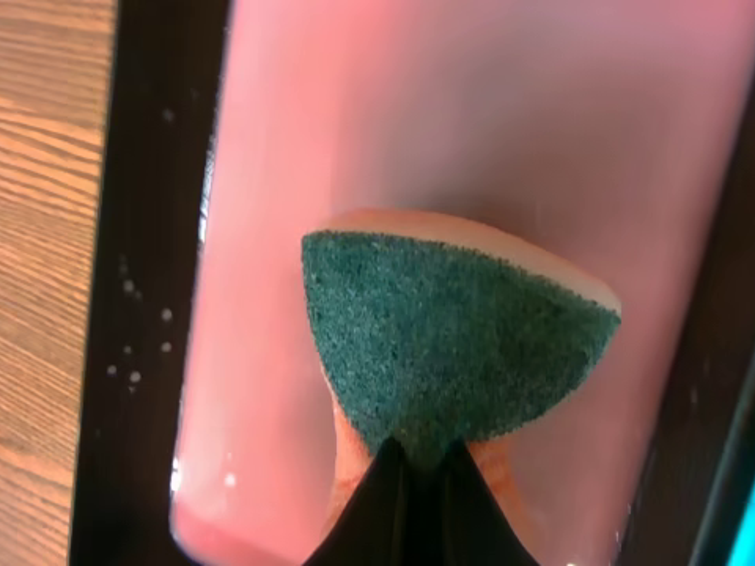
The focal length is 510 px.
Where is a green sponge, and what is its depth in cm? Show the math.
Location: (460, 343)
Endpoints: (309, 314), (563, 396)
Apparent span = √((563 − 309)² + (396 − 314)²) = 267 px
Physical span ≈ 4.9 cm
Distance from the camera = focal length × physical span ÷ apparent span = 510 × 4.9 ÷ 267 = 9.4 cm
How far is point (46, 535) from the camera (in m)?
0.252
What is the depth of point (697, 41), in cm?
13.6
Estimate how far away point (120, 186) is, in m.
0.167
